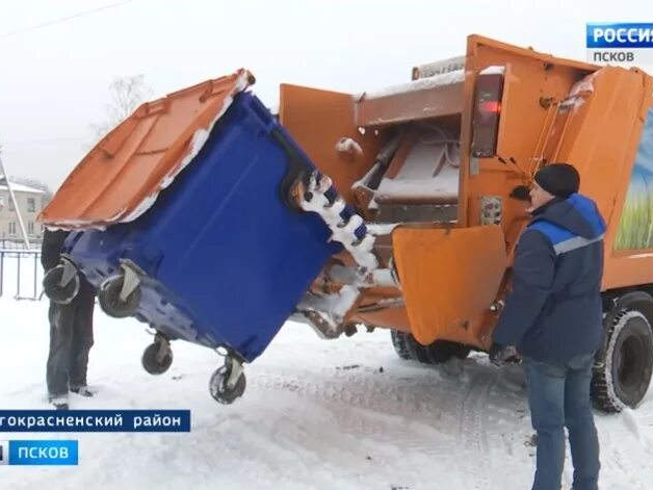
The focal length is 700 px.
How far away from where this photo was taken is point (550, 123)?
413 centimetres

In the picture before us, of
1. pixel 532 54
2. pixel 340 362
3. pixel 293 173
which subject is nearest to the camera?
pixel 293 173

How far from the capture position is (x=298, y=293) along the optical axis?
349cm

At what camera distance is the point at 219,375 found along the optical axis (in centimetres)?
356

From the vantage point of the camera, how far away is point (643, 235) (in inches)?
191

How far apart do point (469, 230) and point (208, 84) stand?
4.98 ft

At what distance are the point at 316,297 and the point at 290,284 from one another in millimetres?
339

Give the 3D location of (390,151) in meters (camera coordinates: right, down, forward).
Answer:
(0.48, -0.70, 5.28)

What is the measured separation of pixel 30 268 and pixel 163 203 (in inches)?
657

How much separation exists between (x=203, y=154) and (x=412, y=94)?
2.05 metres

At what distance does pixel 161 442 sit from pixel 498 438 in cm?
202

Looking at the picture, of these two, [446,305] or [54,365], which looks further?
[54,365]

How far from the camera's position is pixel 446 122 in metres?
5.01

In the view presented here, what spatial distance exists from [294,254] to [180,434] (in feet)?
5.04

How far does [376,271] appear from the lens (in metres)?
3.61

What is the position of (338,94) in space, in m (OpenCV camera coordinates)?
(0.09, -1.10, 5.10)

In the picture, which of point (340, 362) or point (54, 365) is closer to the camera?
point (54, 365)

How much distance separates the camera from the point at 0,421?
445cm

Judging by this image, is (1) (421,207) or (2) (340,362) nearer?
(1) (421,207)

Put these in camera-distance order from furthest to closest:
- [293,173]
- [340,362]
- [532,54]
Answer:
[340,362] > [532,54] > [293,173]

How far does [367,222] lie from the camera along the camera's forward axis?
5.03m

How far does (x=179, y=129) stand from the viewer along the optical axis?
331 centimetres

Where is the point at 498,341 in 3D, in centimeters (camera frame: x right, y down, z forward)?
(77, 43, 315)
